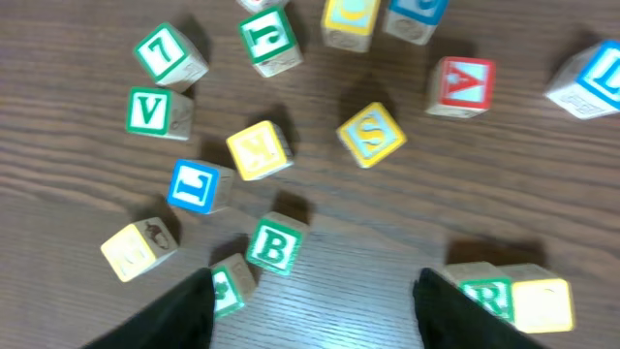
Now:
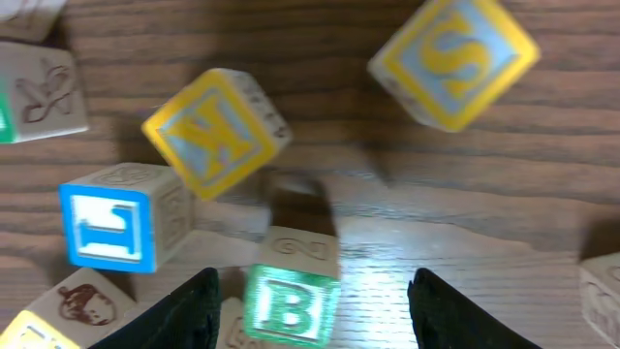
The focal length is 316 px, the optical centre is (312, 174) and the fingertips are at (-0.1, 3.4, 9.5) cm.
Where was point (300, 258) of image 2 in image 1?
[285, 223]
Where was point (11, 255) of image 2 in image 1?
[115, 202]
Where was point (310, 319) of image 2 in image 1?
[283, 256]
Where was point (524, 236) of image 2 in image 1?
[414, 243]
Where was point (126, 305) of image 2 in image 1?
[174, 246]
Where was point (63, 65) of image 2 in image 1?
[190, 106]
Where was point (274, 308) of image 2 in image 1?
[265, 246]
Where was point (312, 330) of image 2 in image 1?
[283, 262]
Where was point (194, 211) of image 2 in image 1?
[231, 195]
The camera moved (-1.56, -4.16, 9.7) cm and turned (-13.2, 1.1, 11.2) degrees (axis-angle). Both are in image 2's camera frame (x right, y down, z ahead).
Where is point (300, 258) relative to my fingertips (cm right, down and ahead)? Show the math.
In image 1: (285, 223)
Lens distortion: small
With the camera's turn undone = (285, 223) rotated by (13.2, -1.1, -11.2) degrees = (282, 155)
Disparity in y = 155 - 258 = -103 px
Pixels from centre = 155 - 174 = -19 px
Depth = (focal length * move down - pixels from centre * move ahead) / disparity = (316 * (-4.16) - (-19) * 9.7) / (-103) = (-1314.56 - (-184.3)) / (-103) = -1130.26 / (-103) = 11.0 cm
Right of the camera = (x - centre x) * depth / focal length = (300 - 312) * 11.0 / 316 = -0.4 cm
Down from the camera = (y - centre y) * depth / focal length = (258 - 174) * 11.0 / 316 = 2.9 cm
Offset = (right, down, depth) - fingertips = (-0.4, 2.9, 11.0) - (-0.1, 3.4, 9.5) = (-0.3, -0.5, 1.5) cm
Between the fingers? no
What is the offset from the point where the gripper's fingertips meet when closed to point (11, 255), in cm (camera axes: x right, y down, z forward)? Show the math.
In image 1: (115, 202)
Lens distortion: small
With the camera's turn undone = (115, 202) rotated by (13.2, -1.1, -11.2) degrees = (110, 168)
Disparity in x = 110 - 11 = 99 px
Pixels from centre = 110 - 312 = -202 px
Depth = (focal length * move right - pixels from centre * move ahead) / disparity = (316 * (-1.56) - (-202) * 9.7) / 99 = (-492.96 - (-1959.4)) / 99 = 1466.44 / 99 = 14.8 cm
Right of the camera: about -14.3 cm
Down from the camera: about 3.8 cm
Offset = (right, down, depth) - fingertips = (-14.3, 3.8, 14.8) - (-0.1, 3.4, 9.5) = (-14.2, 0.4, 5.3) cm
Between the fingers? no
